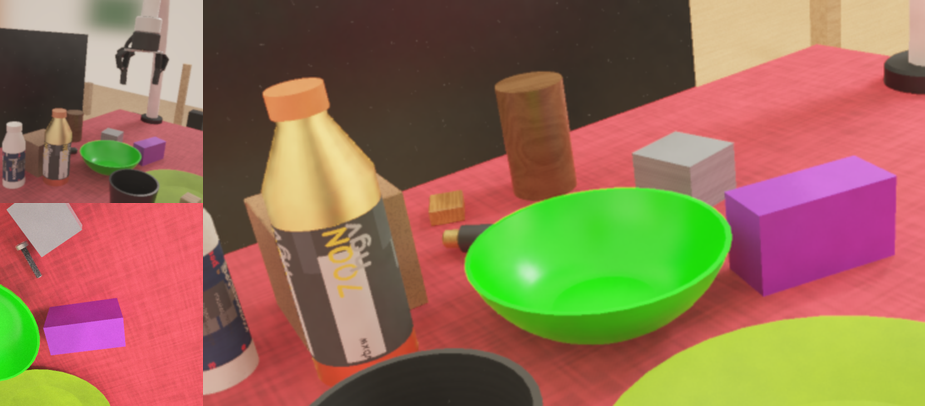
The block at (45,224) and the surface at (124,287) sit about 5.1 inches from each other.
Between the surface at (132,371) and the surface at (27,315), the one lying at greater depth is the surface at (132,371).
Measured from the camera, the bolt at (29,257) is 10.0 inches away.
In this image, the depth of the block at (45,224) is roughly 8.4 inches.
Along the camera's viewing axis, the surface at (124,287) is 11.5 inches out.
